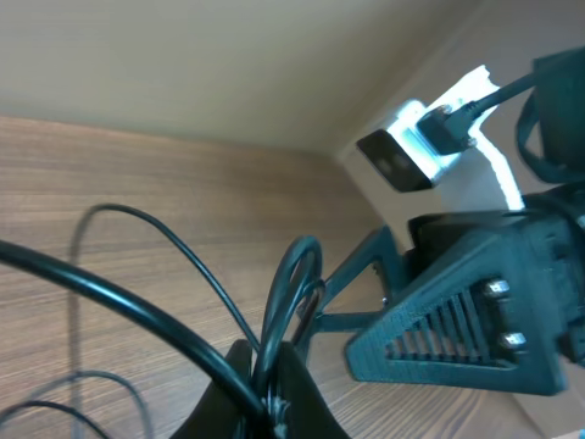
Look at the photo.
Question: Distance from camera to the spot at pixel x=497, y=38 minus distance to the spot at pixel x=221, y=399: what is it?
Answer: 78.4 cm

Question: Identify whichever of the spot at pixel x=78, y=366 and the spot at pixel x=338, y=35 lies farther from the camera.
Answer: the spot at pixel x=338, y=35

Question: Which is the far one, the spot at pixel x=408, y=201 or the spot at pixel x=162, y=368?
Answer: the spot at pixel x=408, y=201

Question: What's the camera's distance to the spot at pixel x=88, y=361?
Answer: 37.2 cm

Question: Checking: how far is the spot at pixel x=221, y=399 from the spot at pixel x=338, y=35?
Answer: 77.0 cm

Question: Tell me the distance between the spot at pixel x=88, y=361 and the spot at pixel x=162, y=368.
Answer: 7.7 cm

